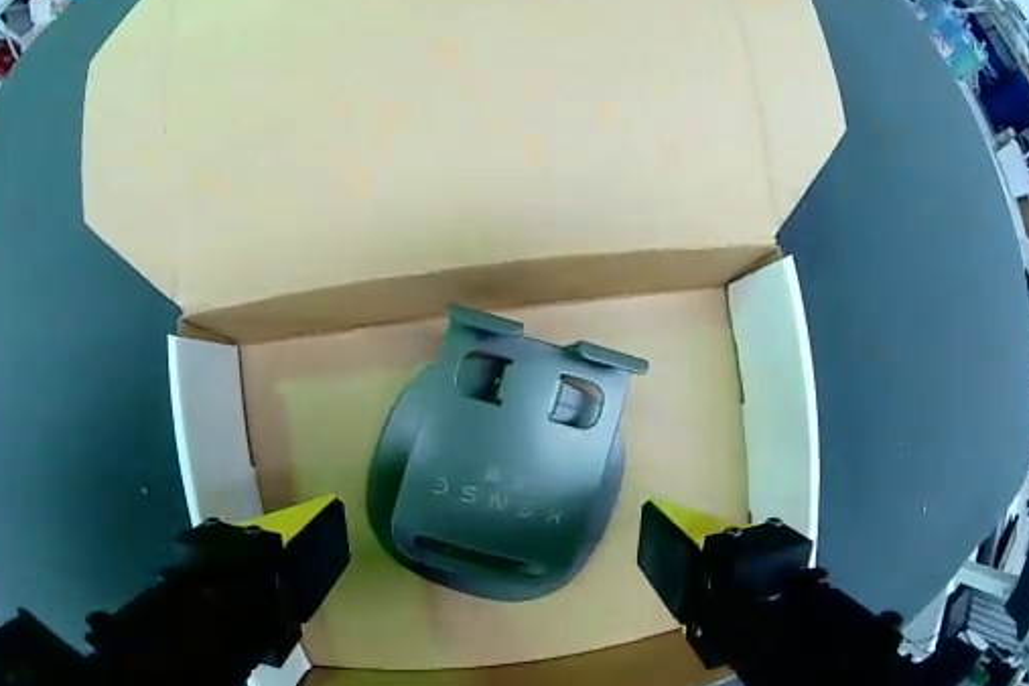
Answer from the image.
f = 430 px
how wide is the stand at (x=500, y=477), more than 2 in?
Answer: Yes.
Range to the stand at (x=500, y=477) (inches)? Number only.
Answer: 4.7
